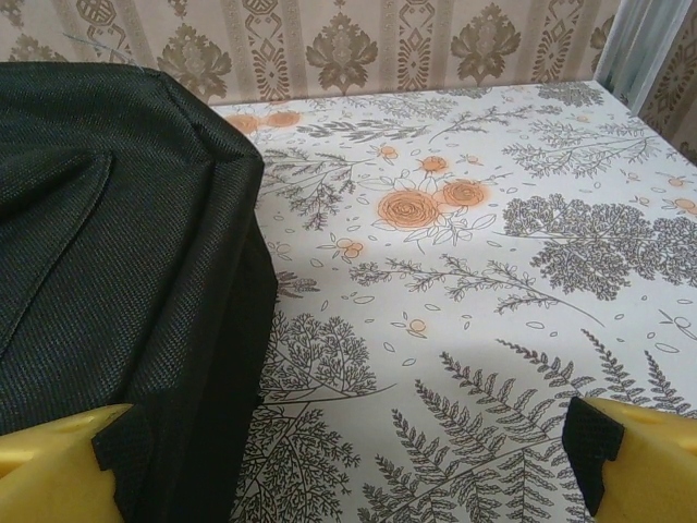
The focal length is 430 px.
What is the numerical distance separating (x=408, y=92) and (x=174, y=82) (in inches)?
12.49

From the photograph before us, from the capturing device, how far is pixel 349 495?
0.529ft

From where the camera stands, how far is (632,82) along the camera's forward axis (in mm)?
414

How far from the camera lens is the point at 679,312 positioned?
21.5 centimetres

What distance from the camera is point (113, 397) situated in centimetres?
10.5

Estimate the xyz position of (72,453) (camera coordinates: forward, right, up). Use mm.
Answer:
(70, -47, -32)

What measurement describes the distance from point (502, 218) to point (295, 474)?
0.192 meters

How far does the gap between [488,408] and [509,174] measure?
0.181 metres

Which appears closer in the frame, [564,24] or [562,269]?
[562,269]

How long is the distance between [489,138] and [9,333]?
1.058 ft

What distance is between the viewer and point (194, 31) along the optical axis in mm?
384

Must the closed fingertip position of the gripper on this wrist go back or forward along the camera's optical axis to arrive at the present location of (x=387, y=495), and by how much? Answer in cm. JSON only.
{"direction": "forward", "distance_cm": 6.8}

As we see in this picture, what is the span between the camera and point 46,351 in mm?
114

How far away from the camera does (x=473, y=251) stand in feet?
0.820

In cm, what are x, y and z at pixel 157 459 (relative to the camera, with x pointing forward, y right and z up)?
(9.9, -4.6, -4.6)

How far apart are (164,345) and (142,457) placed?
0.032 m

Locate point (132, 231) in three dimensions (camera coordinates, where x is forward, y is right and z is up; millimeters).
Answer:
(144, -75, 10)

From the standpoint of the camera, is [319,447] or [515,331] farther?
[515,331]

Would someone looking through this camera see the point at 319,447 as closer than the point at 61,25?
Yes

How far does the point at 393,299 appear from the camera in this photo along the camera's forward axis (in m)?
0.227

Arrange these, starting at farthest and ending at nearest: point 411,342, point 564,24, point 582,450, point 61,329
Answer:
point 564,24
point 411,342
point 61,329
point 582,450

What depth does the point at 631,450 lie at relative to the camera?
0.073m

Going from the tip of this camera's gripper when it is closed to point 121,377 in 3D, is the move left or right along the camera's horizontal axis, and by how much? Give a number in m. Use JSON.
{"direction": "left", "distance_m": 0.060}

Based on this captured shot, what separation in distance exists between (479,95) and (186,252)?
33.9 centimetres

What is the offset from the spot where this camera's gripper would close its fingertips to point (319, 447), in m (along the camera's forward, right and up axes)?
(0.081, -0.014, -0.041)

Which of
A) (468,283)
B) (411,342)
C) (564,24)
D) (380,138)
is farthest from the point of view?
(564,24)

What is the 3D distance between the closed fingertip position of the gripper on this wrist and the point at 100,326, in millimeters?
78
